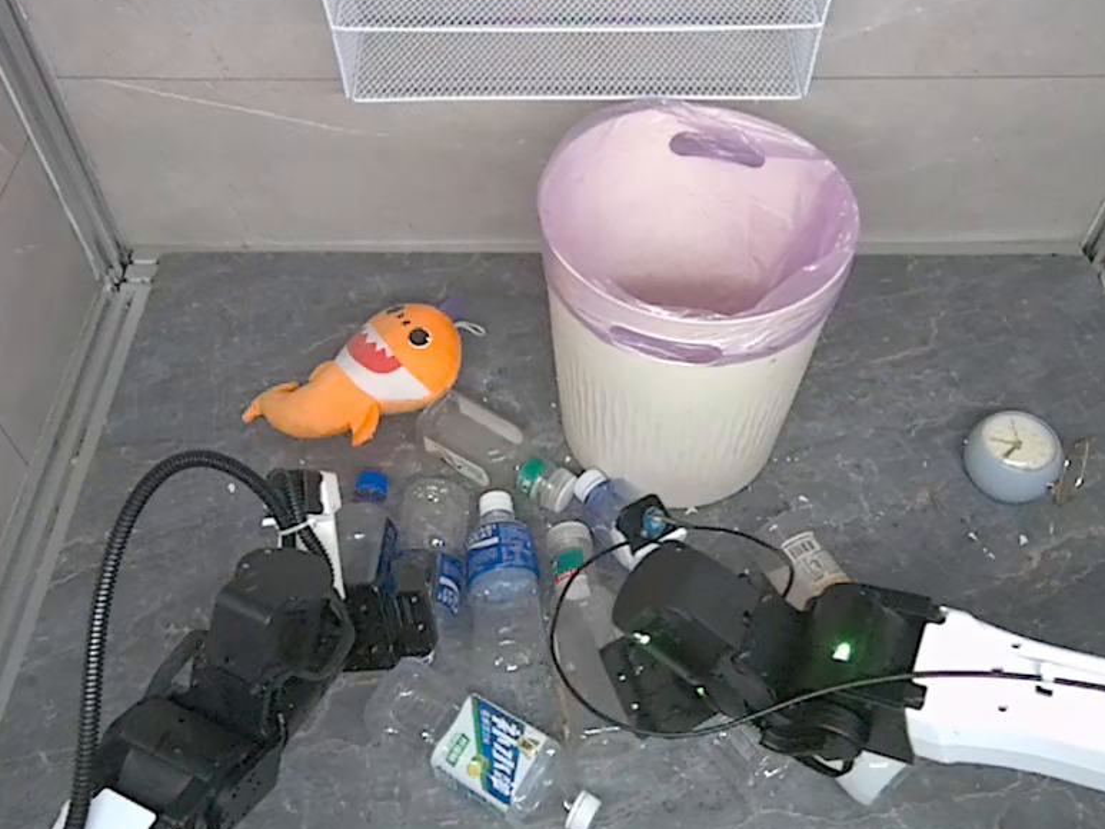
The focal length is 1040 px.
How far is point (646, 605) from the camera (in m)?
0.57
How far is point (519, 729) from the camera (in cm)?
81.7
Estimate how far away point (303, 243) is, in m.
1.26
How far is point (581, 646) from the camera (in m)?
0.89
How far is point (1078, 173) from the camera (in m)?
1.18
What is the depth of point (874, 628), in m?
0.54
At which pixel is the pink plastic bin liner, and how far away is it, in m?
(691, 230), 1.014 m
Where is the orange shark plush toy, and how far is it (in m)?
(402, 356), 1.021 m
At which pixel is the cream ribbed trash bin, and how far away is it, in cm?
(684, 429), 88.8 cm
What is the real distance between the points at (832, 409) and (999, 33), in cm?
41.2
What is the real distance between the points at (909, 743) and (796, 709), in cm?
5.6
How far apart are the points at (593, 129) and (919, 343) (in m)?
0.48
